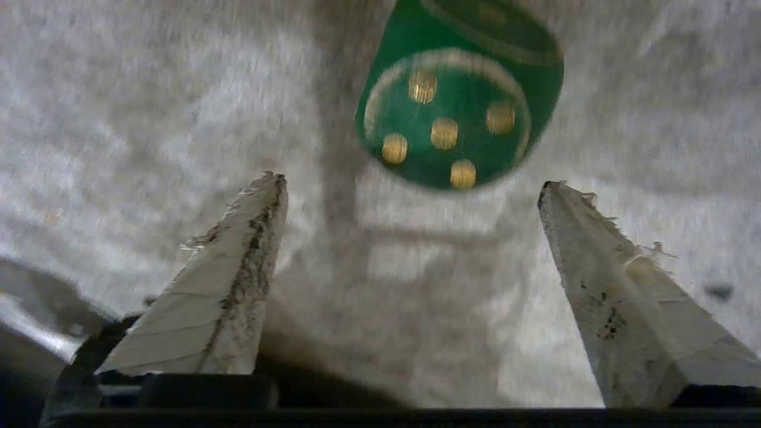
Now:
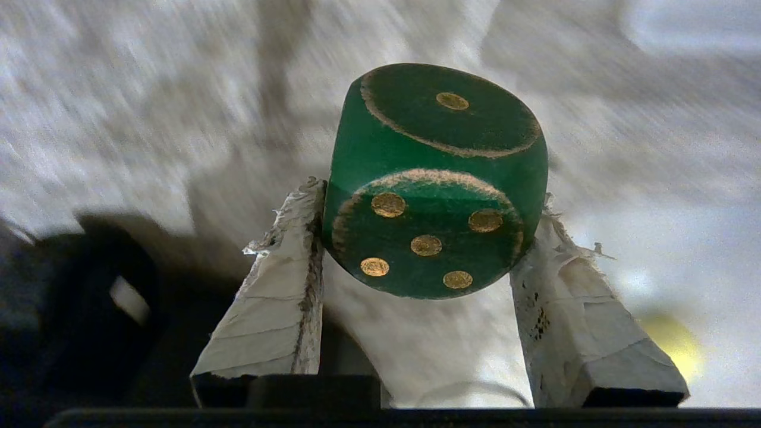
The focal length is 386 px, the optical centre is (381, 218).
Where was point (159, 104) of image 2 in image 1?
[214, 213]
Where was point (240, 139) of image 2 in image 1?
[304, 249]
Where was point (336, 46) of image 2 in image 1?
hidden
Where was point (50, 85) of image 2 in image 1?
[107, 192]
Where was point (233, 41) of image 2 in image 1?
[293, 153]
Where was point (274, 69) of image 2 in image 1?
[343, 182]
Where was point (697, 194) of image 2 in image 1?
out of view
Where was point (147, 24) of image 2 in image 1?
[195, 135]
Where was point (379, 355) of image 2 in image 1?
out of view
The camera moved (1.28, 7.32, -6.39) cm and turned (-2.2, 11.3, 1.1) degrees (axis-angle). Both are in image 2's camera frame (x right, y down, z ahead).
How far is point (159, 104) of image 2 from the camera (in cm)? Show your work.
In image 1: (214, 213)
Lens distortion: small
Without the rotation = (214, 213) rotated by (2.2, -11.3, -1.1) degrees = (113, 201)
Disparity in y = 201 − 104 = 97 px
Pixels from centre = 201 − 218 = -17 px
Depth = (focal length × move down − pixels from centre × move ahead) / disparity = (386 × 7.32 − (-17) × (-6.39)) / 97 = (2825.52 − 108.63) / 97 = 2716.89 / 97 = 28.0 cm
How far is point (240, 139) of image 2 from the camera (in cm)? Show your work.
In image 1: (304, 249)
Lens distortion: small
Without the rotation = (304, 249) rotated by (2.2, -11.3, -1.1) degrees = (221, 238)
Disparity in y = 238 − 139 = 99 px
Pixels from centre = 238 − 218 = 20 px
Depth = (focal length × move down − pixels from centre × move ahead) / disparity = (386 × 7.32 − 20 × (-6.39)) / 99 = (2825.52 − (-127.8)) / 99 = 2953.32 / 99 = 29.8 cm
